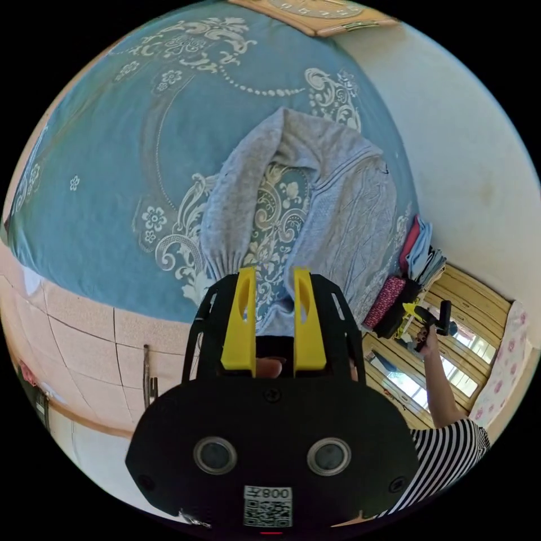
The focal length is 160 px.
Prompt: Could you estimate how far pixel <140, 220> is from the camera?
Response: Estimated at 16.7 cm.

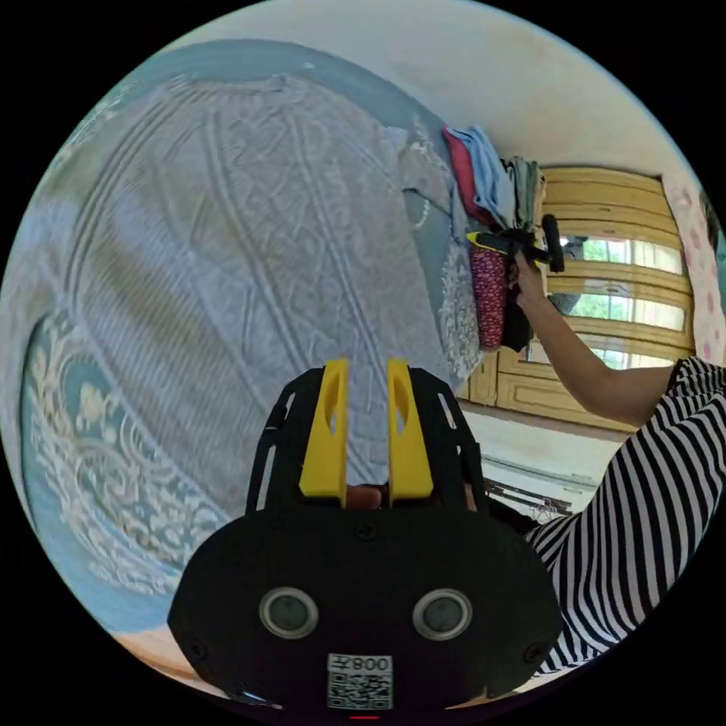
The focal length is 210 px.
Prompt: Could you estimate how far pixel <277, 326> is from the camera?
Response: Estimated at 19.9 cm.

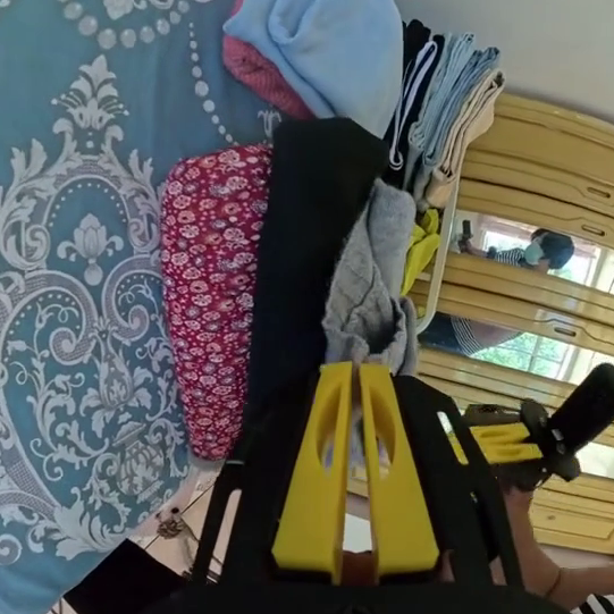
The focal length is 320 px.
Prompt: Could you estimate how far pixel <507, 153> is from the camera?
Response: Estimated at 98.5 cm.

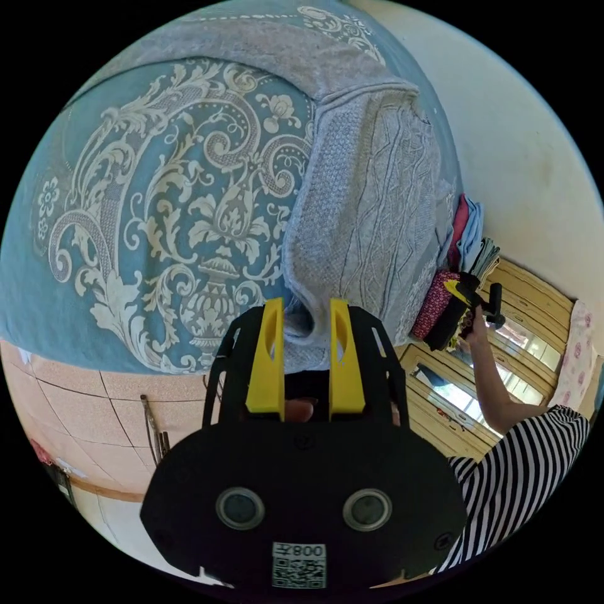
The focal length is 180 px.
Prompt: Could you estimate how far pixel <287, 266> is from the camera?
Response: Estimated at 19.2 cm.

